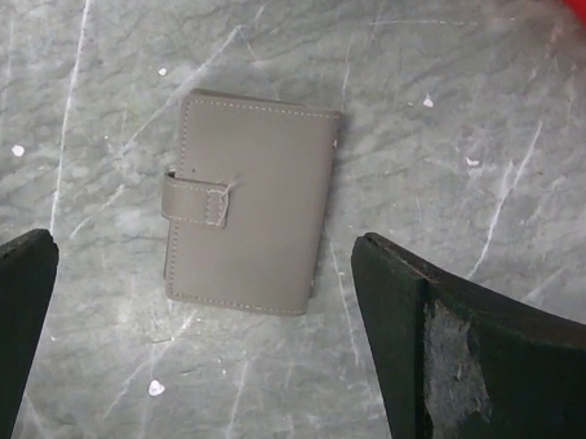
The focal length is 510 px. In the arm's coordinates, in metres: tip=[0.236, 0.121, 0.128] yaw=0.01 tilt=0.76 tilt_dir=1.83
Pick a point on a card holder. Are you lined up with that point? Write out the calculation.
Card holder: pixel (245, 191)
Spot straight below the gripper: (261, 187)
Offset right in the picture ≈ -0.007 m
Offset up in the picture ≈ -0.003 m
Picture right, in the arm's axes = (cos(yaw), sin(yaw)) = (cos(0.01), sin(0.01)) = (1.000, 0.010)
Picture up, in the arm's axes = (-sin(yaw), cos(yaw)) = (-0.010, 1.000)
Move = offset right × picture right + offset up × picture up = -0.007 × (1.000, 0.010) + (-0.003) × (-0.010, 1.000) = (-0.007, -0.003) m
Target = tip + move = (0.236, 0.121) + (-0.007, -0.003) = (0.229, 0.118) m
Distance to move = √((-0.007)² + (-0.003)²) = 0.008 m
Lined up (within 0.02 m)? 0.008 < 0.02, so yes
